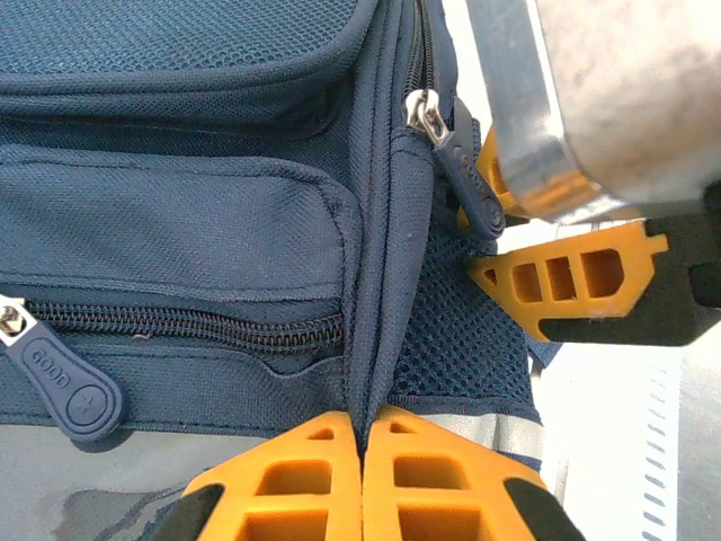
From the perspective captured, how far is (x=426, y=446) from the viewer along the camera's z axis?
73 mm

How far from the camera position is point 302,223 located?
0.361 ft

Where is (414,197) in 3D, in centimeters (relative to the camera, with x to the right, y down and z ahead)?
(1.2, -1.6, 9.5)

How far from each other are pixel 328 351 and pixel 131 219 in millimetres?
61

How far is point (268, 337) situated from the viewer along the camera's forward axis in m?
0.115

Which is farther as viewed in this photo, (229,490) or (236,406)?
(236,406)

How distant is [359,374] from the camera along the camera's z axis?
0.092 metres

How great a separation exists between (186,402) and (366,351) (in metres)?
0.059

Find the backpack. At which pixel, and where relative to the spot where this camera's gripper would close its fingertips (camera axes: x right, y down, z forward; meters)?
[203,224], offset (-0.041, -0.046, 0.020)

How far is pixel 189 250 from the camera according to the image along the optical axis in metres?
0.114

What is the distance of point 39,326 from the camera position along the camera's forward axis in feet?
0.381

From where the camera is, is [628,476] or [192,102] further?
[628,476]

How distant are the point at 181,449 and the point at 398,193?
96 millimetres

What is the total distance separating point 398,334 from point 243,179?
56mm

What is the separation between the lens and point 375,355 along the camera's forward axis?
9.5 centimetres

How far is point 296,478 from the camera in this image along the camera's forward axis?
0.240ft

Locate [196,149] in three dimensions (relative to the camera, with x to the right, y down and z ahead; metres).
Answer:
(-0.042, -0.032, 0.114)

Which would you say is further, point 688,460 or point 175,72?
point 688,460
